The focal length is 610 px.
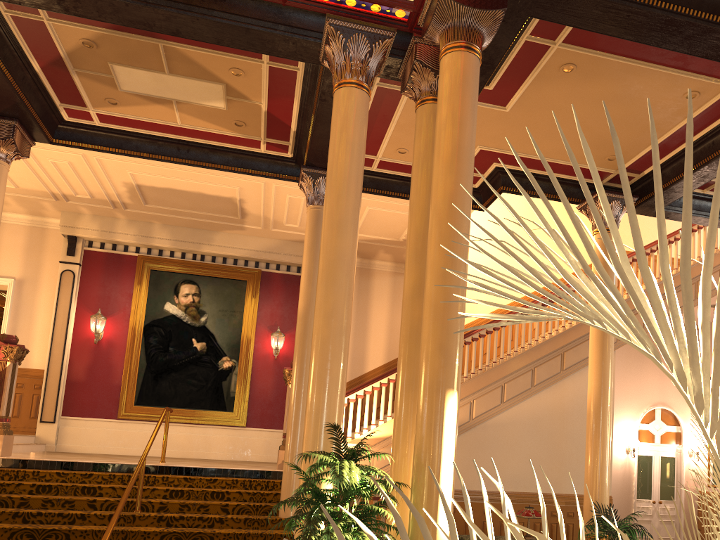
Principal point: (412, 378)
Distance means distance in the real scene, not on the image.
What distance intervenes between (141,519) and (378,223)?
22.8ft

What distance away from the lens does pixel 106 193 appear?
36.8 ft

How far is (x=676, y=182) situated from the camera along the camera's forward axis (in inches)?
340

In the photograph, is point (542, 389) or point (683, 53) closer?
point (683, 53)

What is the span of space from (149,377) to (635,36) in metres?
10.7

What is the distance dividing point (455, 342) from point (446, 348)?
0.09m

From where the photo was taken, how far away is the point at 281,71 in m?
7.05

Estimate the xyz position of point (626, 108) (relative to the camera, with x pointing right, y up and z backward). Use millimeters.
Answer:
(2597, 3276, -7410)

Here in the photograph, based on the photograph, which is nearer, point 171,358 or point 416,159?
point 416,159

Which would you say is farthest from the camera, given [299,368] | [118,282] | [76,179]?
[118,282]

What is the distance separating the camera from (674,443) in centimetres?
1600

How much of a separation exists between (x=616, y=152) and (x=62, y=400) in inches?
542

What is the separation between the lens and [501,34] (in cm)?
578

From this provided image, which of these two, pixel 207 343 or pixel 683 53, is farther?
pixel 207 343

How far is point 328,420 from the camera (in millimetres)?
5426

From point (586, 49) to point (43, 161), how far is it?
8.66 meters

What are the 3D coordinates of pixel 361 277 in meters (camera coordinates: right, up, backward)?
(-1.11, 2.37, -14.25)

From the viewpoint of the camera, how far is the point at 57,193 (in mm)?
11341

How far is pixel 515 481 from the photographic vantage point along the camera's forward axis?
10.7 metres

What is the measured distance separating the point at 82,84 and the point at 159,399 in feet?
21.8

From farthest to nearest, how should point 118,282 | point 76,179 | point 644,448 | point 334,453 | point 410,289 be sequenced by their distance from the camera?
point 644,448 → point 118,282 → point 76,179 → point 410,289 → point 334,453

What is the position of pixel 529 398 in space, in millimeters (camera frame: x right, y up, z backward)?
(2174, -346, -10897)

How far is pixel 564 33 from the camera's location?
6.13 metres
